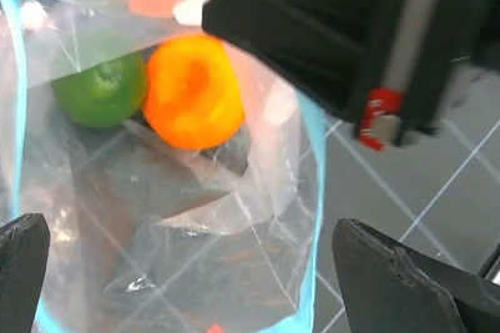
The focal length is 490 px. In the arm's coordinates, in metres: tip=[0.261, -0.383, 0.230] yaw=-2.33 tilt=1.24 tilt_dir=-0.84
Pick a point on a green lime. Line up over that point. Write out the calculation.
Green lime: pixel (99, 90)
Where the gripper would land: (125, 300)
Offset right in the picture ≈ -0.029 m
Offset up in the picture ≈ 0.128 m
Picture right, in the arm's axes = (cos(yaw), sin(yaw)) = (cos(-2.33), sin(-2.33)) = (-0.688, -0.725)
Picture up, in the arm's axes = (-sin(yaw), cos(yaw)) = (0.725, -0.688)
Move = offset right × picture right + offset up × picture up = -0.029 × (-0.688, -0.725) + 0.128 × (0.725, -0.688) = (0.113, -0.067) m
New position = tip + move = (0.261, -0.383) + (0.113, -0.067) = (0.374, -0.450) m
Length of the move = √(0.113² + (-0.067)²) = 0.131 m
Lined up before moving (within 0.02 m)? 0.131 ≥ 0.02, so no
